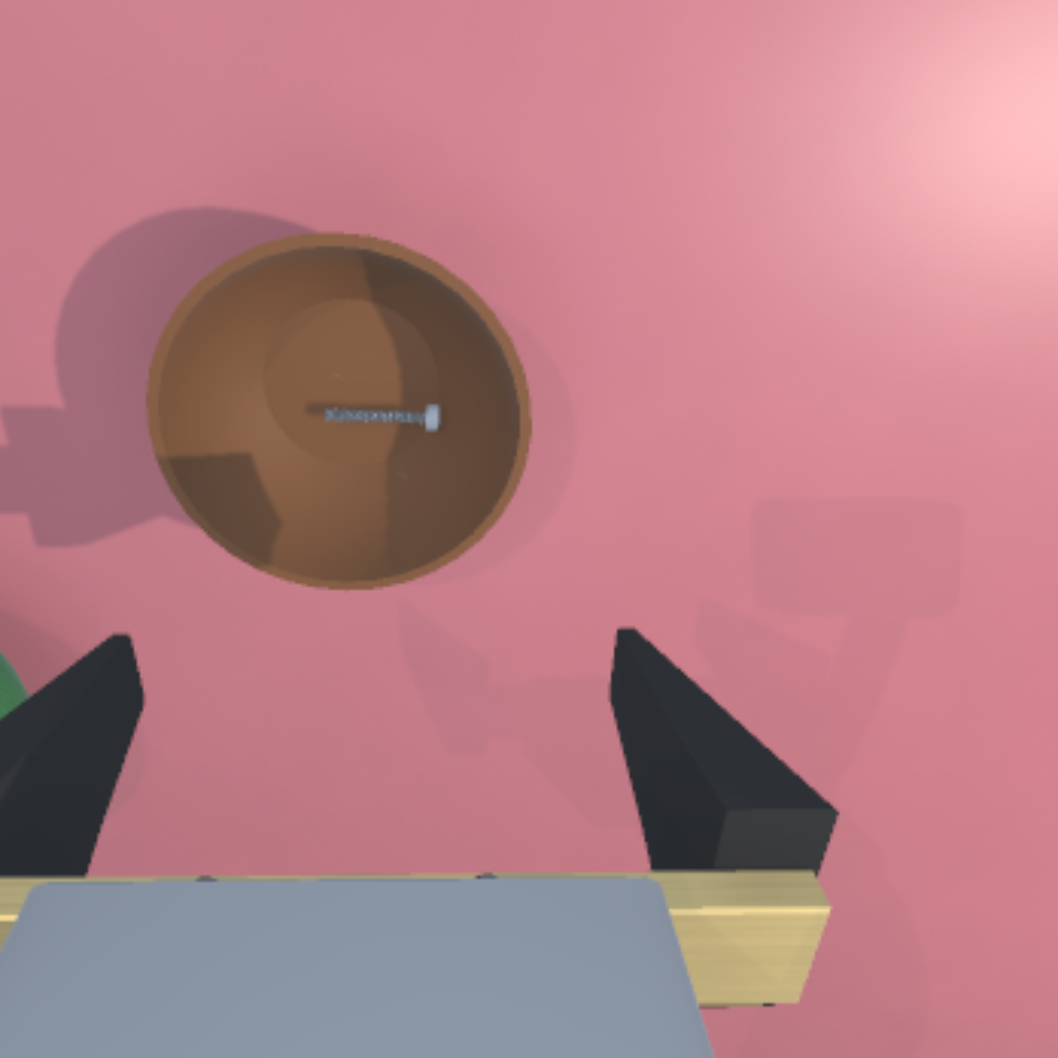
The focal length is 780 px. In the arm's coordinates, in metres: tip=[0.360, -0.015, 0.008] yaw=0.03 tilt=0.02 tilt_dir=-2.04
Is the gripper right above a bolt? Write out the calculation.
Bolt: at (387, 418)
Spot straight below the gripper: (394, 448)
Gap right in the picture ≈ -0.002 m
Gap up in the picture ≈ 0.013 m
Picture right, in the arm's axes = (cos(yaw), sin(yaw)) = (cos(0.03), sin(0.03)) = (1.000, 0.030)
Picture up, in the arm's axes = (-sin(yaw), cos(yaw)) = (-0.030, 1.000)
Move = gap right · picture right + gap up · picture up = -0.002 · (1.000, 0.030) + 0.013 · (-0.030, 1.000) = (-0.002, 0.013) m
Target = tip + move = (0.360, -0.015) + (-0.002, 0.013) = (0.358, -0.002) m
Length of the move = √((-0.002)² + 0.013²) = 0.013 m
Lined up (within 0.02 m)? 0.013 < 0.02, so yes
